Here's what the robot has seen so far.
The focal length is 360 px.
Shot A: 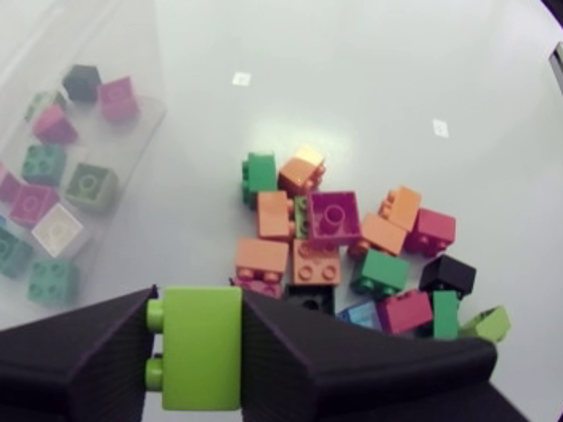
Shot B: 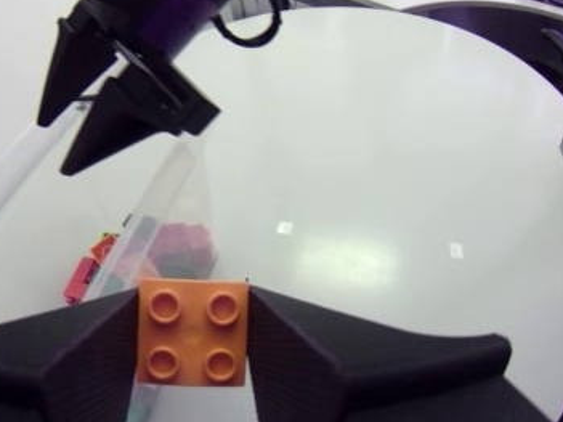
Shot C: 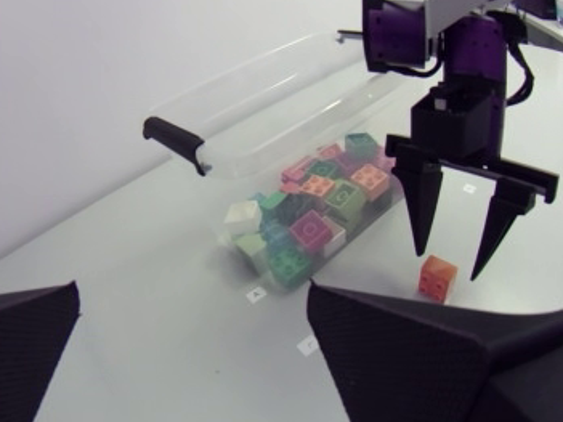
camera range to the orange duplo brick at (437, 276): 302 millimetres.
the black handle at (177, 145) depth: 266 millimetres.
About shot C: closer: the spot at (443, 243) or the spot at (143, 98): The spot at (443, 243).
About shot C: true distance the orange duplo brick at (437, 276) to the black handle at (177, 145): 248 millimetres.
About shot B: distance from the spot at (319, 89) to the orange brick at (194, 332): 560 millimetres.
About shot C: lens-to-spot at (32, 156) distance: 500 millimetres.
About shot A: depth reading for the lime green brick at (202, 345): 83 millimetres.
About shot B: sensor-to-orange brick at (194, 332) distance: 91 millimetres.
